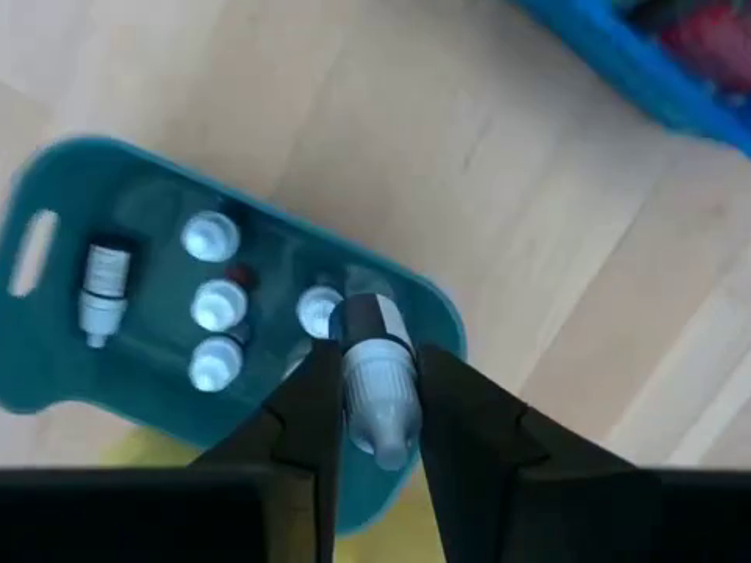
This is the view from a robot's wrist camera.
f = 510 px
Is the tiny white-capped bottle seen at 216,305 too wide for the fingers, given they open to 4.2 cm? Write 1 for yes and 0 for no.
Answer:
0
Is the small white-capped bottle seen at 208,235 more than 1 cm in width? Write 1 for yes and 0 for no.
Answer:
1
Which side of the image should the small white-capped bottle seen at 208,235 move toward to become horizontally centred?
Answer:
Right.
